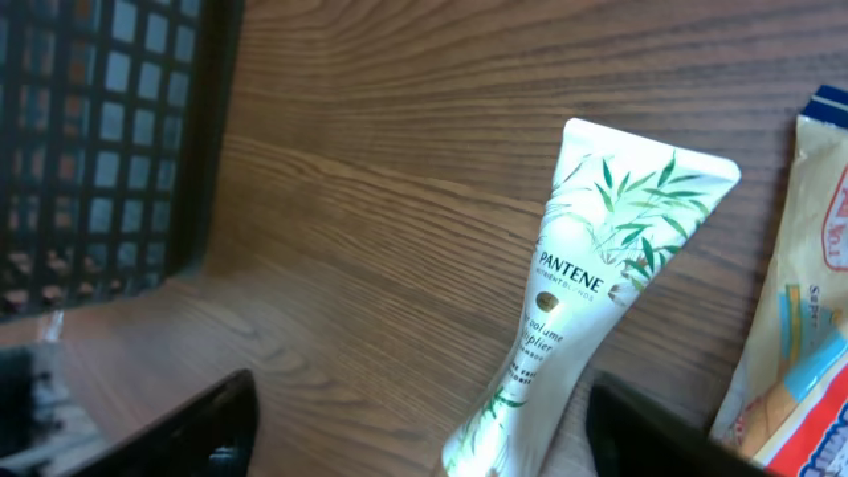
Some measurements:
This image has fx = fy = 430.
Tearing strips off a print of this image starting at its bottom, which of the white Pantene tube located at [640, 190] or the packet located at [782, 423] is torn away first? the packet
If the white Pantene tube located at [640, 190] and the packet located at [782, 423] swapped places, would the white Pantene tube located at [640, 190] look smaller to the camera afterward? no
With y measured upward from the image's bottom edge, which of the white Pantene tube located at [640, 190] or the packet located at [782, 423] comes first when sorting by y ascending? the packet
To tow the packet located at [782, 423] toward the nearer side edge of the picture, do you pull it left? no
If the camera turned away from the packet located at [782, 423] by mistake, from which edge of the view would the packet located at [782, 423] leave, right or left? right
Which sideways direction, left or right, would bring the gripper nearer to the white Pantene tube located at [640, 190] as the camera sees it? right
